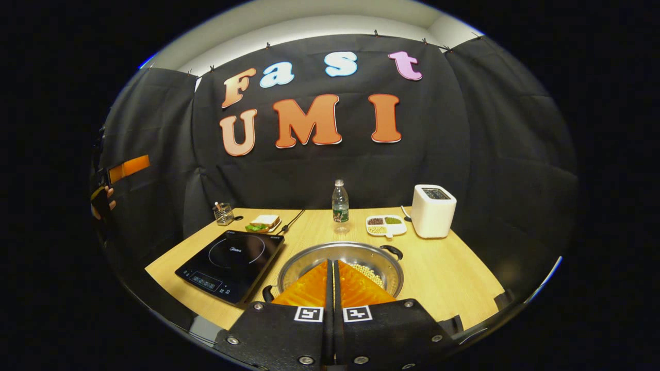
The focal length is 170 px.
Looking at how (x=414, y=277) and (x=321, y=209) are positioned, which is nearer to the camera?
(x=414, y=277)

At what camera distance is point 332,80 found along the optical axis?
0.708m

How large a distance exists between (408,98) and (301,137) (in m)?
0.629

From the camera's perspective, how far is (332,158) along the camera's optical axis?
82.9cm

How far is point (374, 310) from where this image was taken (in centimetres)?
6.2

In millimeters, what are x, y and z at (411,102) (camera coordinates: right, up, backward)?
(431, 528, -693)

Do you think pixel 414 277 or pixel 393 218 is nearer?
pixel 414 277

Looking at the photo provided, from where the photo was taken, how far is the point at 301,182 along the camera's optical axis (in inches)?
34.58

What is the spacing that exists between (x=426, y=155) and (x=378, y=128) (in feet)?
1.008

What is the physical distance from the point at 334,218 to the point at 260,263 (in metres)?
0.311

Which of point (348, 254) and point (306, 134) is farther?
point (306, 134)

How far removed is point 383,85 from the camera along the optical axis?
0.687 meters

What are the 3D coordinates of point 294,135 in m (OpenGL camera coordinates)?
(-0.192, 0.318, -0.813)

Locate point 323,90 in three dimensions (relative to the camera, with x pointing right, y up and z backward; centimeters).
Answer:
(-4.3, 59.3, -72.9)

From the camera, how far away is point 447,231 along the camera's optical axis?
438 mm

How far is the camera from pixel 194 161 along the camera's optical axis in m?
0.794

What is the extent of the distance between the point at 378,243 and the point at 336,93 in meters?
0.816

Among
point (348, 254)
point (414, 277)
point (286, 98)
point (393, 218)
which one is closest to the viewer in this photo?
point (414, 277)

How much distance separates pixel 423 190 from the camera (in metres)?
0.524

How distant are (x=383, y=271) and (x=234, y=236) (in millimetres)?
488

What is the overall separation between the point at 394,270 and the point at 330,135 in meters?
0.721

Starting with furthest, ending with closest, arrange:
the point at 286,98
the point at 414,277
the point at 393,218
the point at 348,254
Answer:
the point at 286,98 > the point at 393,218 > the point at 348,254 > the point at 414,277

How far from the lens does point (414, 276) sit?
1.048 feet
